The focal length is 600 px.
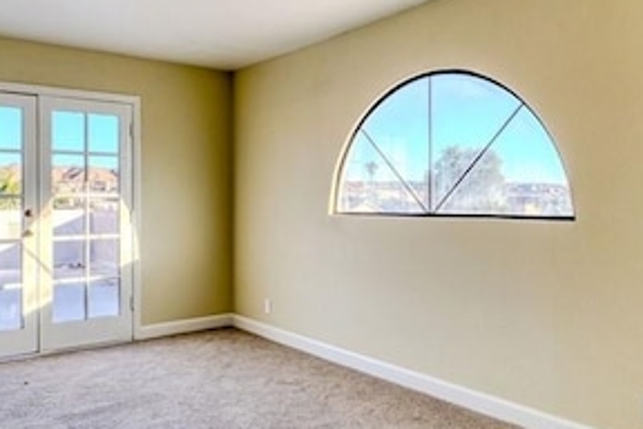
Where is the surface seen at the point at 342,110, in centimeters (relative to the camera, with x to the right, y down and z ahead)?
(14, -78, 448)

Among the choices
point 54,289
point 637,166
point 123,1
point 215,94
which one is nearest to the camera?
point 637,166

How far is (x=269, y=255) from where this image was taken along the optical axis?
17.2ft

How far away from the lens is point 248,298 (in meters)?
5.49

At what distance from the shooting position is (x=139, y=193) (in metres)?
5.08

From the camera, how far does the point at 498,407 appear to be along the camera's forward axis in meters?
3.46

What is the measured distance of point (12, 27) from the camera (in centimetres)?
412

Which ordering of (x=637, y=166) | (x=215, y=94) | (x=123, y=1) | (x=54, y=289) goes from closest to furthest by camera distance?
(x=637, y=166) < (x=123, y=1) < (x=54, y=289) < (x=215, y=94)

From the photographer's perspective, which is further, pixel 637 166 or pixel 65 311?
pixel 65 311

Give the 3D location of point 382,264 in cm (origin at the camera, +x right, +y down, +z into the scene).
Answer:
(40, 34, 418)

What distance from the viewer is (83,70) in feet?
15.5

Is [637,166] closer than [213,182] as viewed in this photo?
Yes

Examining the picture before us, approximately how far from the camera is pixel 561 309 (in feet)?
10.4

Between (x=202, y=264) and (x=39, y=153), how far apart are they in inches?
69.1

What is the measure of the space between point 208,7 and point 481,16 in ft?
5.47

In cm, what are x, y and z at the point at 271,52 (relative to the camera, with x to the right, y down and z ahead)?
(-44, -135, 495)

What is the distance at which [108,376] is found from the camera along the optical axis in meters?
4.07

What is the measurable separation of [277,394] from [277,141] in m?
2.19

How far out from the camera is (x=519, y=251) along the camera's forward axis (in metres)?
3.35

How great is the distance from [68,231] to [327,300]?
214 centimetres

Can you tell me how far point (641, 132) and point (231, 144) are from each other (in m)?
3.65

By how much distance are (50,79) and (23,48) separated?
0.98ft
